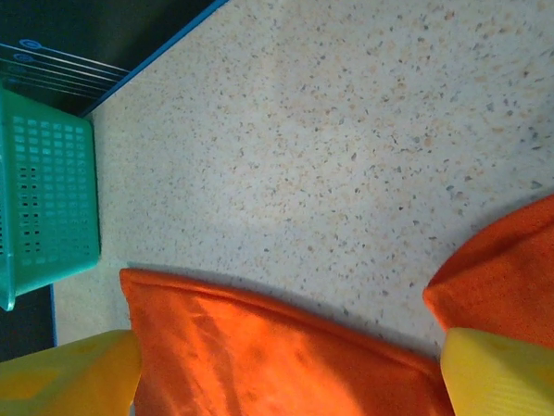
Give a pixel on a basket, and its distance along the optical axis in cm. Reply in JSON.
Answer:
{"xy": [38, 208], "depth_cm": 41.5}

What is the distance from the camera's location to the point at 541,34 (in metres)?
0.133

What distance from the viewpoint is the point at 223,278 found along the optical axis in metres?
0.283

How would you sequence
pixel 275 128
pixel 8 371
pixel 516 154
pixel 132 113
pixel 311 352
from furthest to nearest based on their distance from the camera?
1. pixel 132 113
2. pixel 275 128
3. pixel 311 352
4. pixel 516 154
5. pixel 8 371

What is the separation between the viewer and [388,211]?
180mm

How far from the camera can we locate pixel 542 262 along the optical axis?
0.130 metres

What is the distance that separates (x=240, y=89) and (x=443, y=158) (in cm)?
15.6

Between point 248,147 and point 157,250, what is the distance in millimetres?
168

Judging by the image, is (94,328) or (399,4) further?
(94,328)

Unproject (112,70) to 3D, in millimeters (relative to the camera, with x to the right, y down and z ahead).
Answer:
(-188, -157, 418)

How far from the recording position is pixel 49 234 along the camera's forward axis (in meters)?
0.423

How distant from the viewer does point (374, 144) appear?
0.185 metres

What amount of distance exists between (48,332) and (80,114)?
475 millimetres

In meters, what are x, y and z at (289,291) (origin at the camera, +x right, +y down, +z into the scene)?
(0.008, 0.054, 0.232)

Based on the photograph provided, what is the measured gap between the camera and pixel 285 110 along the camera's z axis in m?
0.230

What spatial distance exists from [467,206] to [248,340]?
0.167 meters

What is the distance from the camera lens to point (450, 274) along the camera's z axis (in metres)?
0.147

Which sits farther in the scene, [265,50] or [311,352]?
[265,50]
